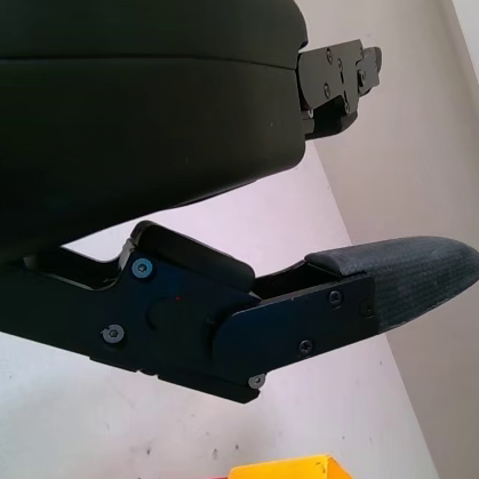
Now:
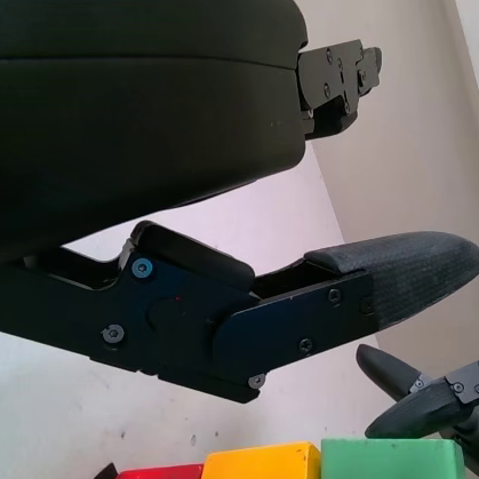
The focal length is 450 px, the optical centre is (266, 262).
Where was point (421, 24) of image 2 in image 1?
[422, 33]
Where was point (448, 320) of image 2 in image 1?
[461, 324]
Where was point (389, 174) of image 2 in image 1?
[396, 181]
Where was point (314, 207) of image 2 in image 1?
[323, 217]
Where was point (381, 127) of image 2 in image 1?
[386, 135]
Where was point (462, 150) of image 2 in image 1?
[468, 155]
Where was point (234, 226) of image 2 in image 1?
[246, 242]
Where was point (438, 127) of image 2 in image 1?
[443, 133]
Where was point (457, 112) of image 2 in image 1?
[462, 118]
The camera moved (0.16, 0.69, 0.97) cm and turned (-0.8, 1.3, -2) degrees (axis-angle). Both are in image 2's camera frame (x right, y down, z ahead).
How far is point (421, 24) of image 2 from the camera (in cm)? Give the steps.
In image 1: (422, 33)
Lens distortion: small
Without the rotation = (422, 33) rotated by (0.8, -1.3, 2) degrees = (420, 32)
Parallax in y = 32 - 24 = 8 px, too small to triangulate
Estimated depth ≈ 60.7 cm
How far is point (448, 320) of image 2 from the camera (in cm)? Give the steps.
In image 1: (461, 324)
Lens distortion: small
Without the rotation = (461, 324) rotated by (0.8, -1.3, 2) degrees = (446, 324)
Parallax in y = 324 - 320 = 4 px, too small to triangulate
Estimated depth ≈ 71.2 cm
